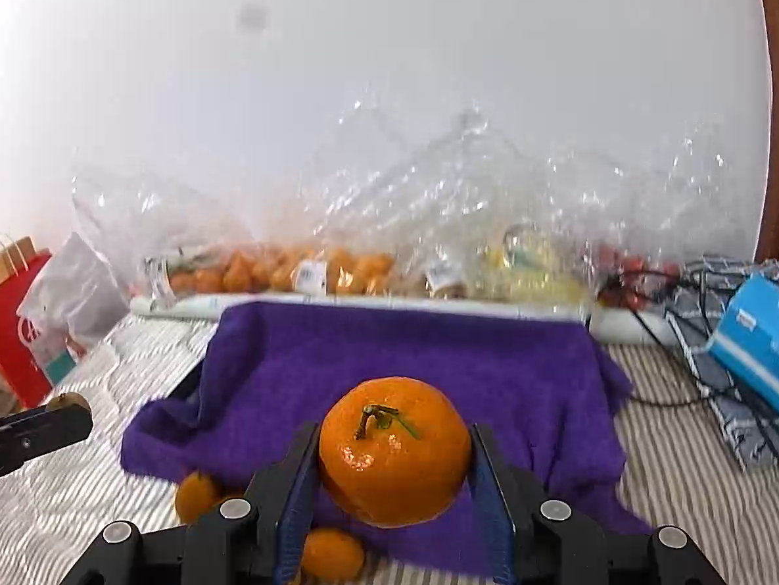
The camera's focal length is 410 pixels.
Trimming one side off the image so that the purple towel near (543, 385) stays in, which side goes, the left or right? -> left
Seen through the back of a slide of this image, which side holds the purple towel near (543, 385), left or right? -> left
